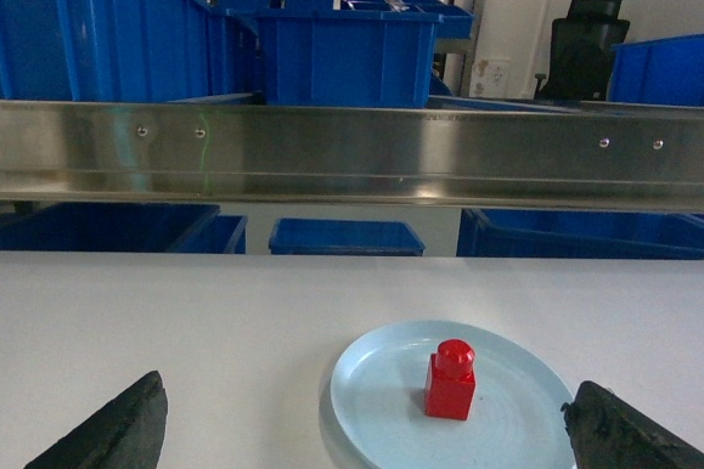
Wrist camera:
Question: Set the gripper width for the small red brick: how wide is it (mm)? Just the number.
Answer: 33

Question: Tell me how far into the scene the pale blue dish sits, measured from the camera. Measure in mm. Just the number.
Answer: 331

Question: What is the real-world size of the small red brick at its longest (mm)? Just the number.
Answer: 60

Question: depth from camera for the small red brick
Measure in mm. Just the number.
Answer: 345

